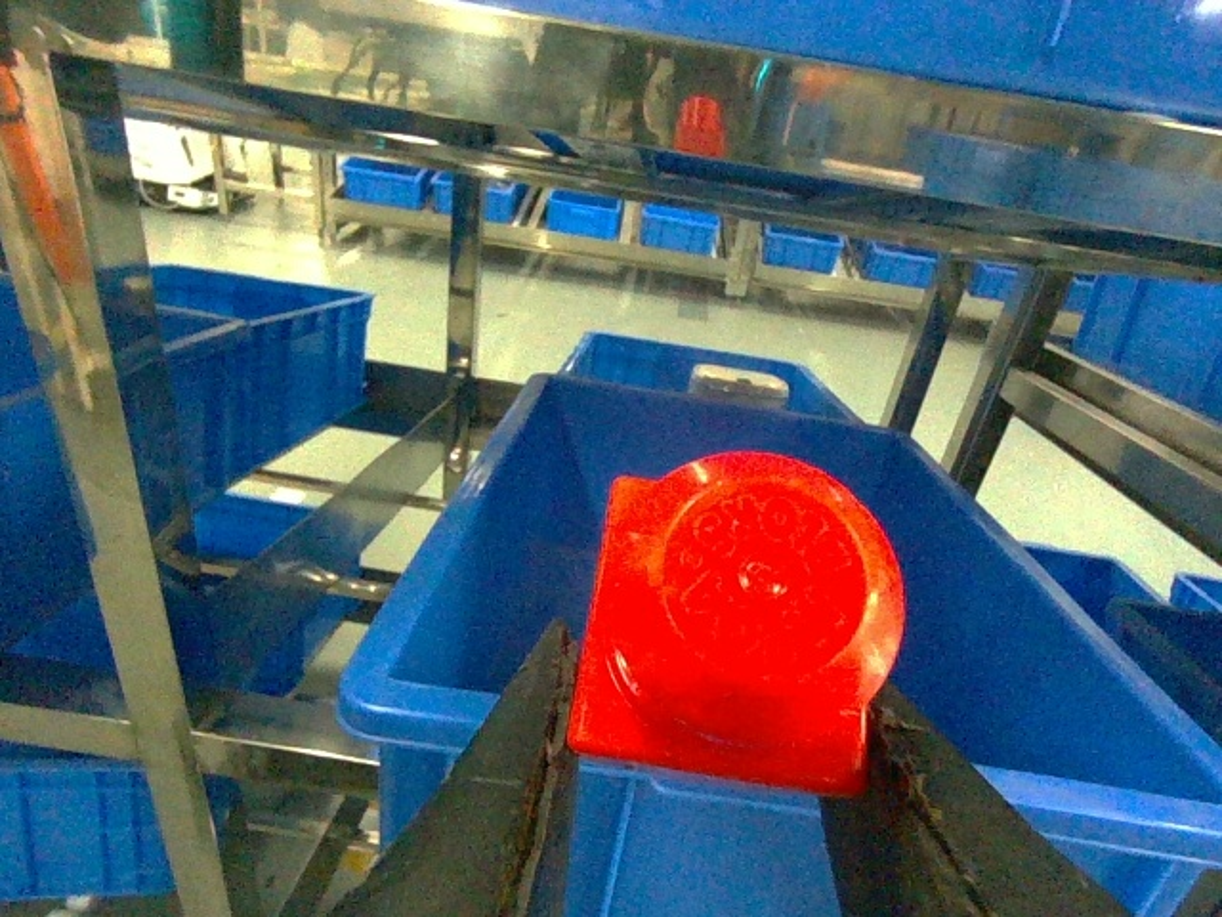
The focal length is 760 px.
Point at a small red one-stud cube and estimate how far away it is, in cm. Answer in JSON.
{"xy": [755, 612], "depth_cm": 7.4}
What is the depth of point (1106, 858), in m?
0.288
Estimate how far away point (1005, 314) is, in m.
1.024
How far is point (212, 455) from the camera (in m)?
0.745
